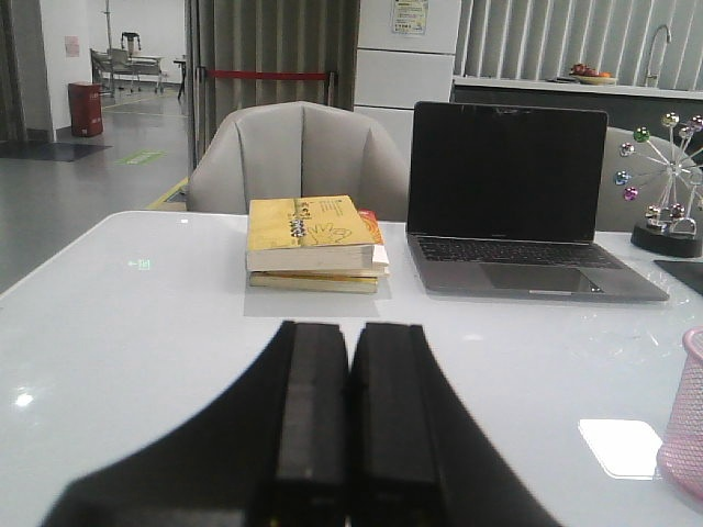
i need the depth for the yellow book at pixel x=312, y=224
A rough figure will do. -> Approximately 66 cm.
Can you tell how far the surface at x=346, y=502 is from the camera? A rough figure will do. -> Approximately 7 cm.
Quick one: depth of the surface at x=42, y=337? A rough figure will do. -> Approximately 51 cm.
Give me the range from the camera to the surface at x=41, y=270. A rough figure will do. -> Approximately 65 cm.
